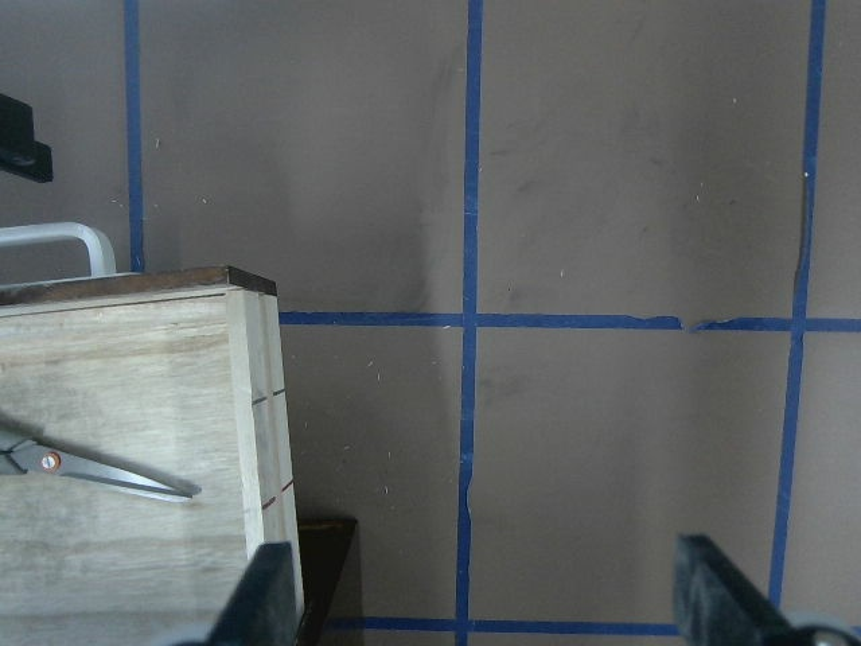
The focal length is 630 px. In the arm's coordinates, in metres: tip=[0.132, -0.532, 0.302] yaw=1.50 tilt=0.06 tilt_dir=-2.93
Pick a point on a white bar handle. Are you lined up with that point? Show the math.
White bar handle: pixel (55, 232)
Spot straight below the gripper: (460, 384)
Offset right in the image ≈ -0.212 m
Offset up in the image ≈ 0.104 m
Image right, in the arm's axes = (cos(yaw), sin(yaw)) = (cos(1.50), sin(1.50)) = (0.071, 0.997)
Image up, in the arm's axes = (-sin(yaw), cos(yaw)) = (-0.997, 0.071)
Move = offset right * image right + offset up * image up = -0.212 * (0.071, 0.997) + 0.104 * (-0.997, 0.071) = (-0.119, -0.204) m
Goal = tip + move = (0.132, -0.532) + (-0.119, -0.204) = (0.013, -0.736) m
Length of the move = sqrt((-0.119)^2 + (-0.204)^2) = 0.236 m
Lined up (within 0.02 m)? 0.236 >= 0.02, so no
